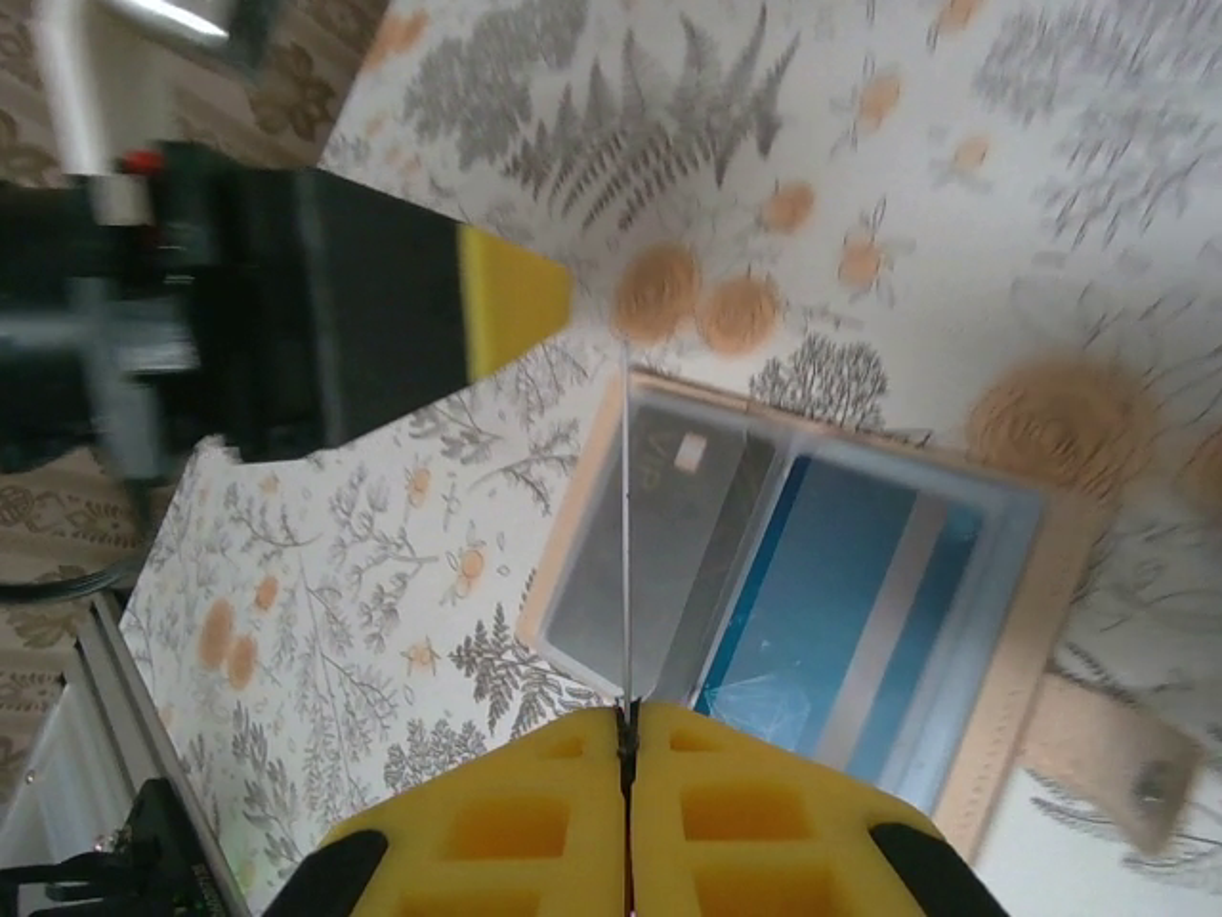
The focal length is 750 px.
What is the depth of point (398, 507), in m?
0.348
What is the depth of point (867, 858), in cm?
5.7
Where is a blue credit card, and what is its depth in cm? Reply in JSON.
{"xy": [871, 564], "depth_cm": 19.3}
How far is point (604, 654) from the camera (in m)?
0.239
